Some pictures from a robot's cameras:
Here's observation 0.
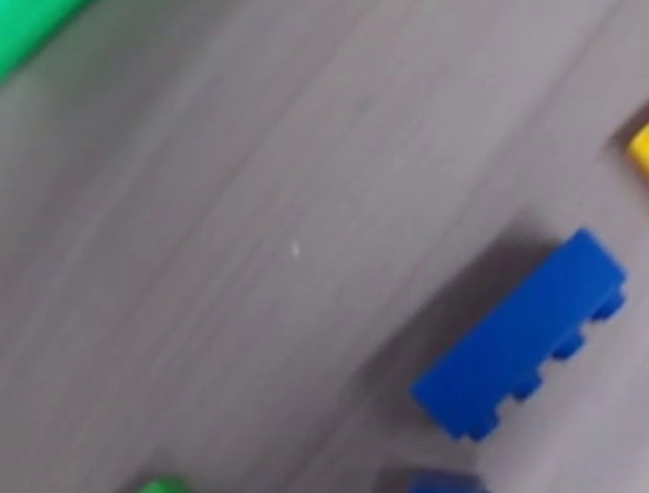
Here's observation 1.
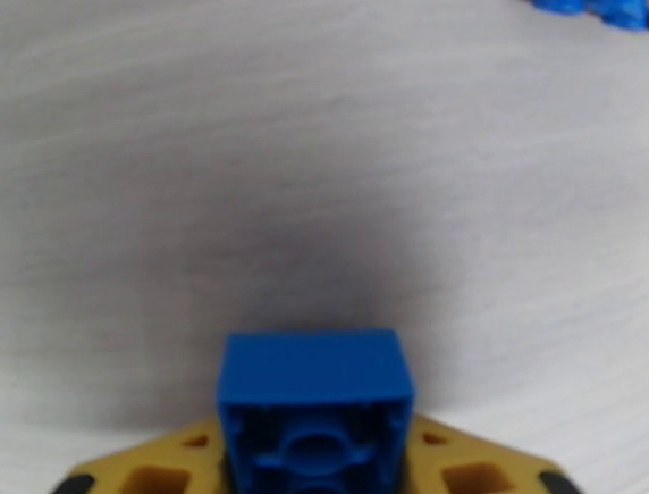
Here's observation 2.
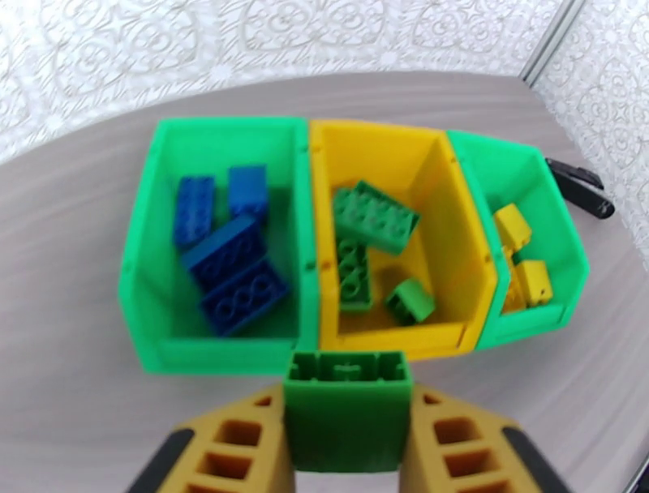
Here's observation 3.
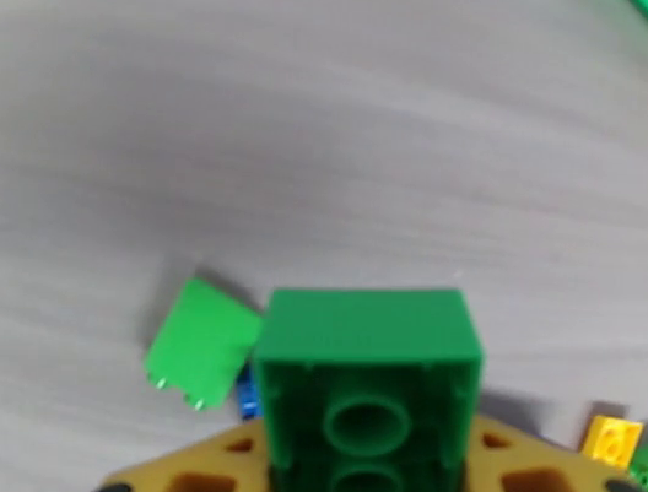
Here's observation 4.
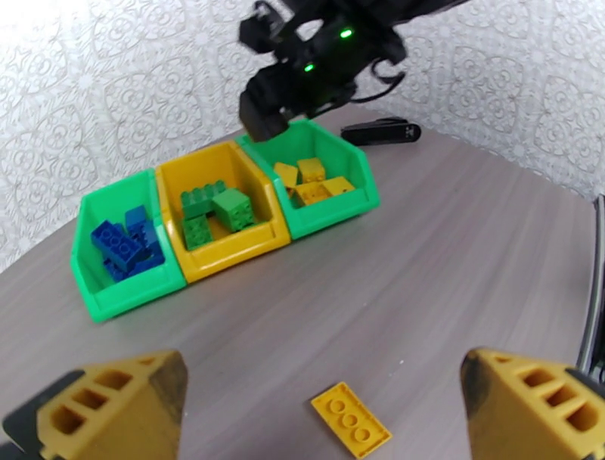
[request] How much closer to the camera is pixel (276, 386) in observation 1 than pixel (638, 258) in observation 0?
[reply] 4.7 in
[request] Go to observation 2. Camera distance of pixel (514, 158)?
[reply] about 11.9 in
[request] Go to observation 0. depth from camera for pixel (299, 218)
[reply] about 8.5 in
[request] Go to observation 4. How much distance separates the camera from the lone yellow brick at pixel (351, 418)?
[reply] about 8.2 in
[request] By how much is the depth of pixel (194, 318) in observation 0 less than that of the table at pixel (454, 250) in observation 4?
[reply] 5.2 in
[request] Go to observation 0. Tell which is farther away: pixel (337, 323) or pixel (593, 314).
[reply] pixel (337, 323)
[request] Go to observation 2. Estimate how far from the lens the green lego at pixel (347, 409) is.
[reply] about 2.9 in
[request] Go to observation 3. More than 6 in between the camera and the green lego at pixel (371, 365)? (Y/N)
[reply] N
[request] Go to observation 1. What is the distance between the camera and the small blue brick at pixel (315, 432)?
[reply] about 2.9 in
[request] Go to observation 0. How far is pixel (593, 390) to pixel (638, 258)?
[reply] about 1.7 in
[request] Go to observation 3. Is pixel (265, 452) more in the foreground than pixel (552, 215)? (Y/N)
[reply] Y
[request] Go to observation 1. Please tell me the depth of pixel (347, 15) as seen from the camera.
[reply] about 2.7 in
